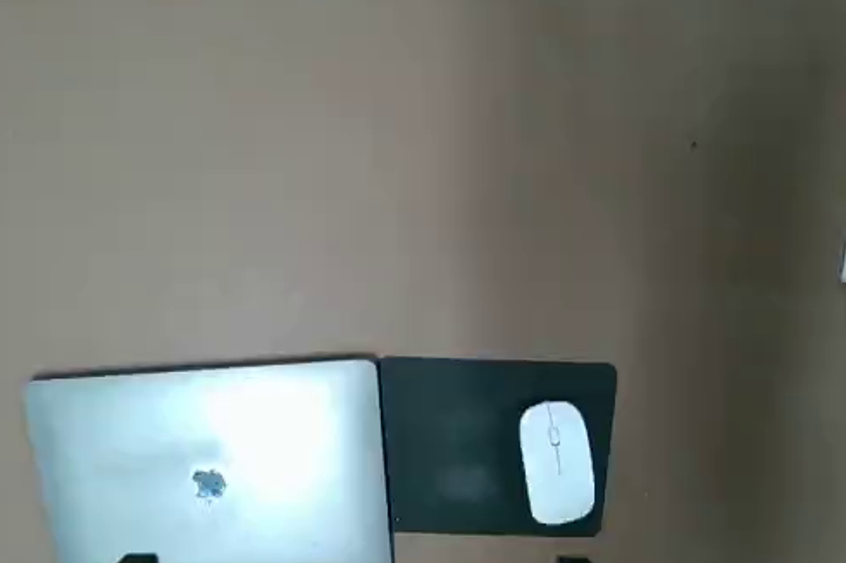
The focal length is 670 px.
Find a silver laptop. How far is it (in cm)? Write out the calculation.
Location: (240, 474)
Edges: (44, 493), (382, 471)
Size in the image = √((382 - 44)² + (493 - 471)²) = 339 px
True size ≈ 30.3 cm
Depth = focal length · true size / size in the image = 670 · 30.3 / 339 = 59.9 cm
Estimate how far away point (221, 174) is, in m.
0.55
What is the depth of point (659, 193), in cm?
54.9
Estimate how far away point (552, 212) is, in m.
0.55
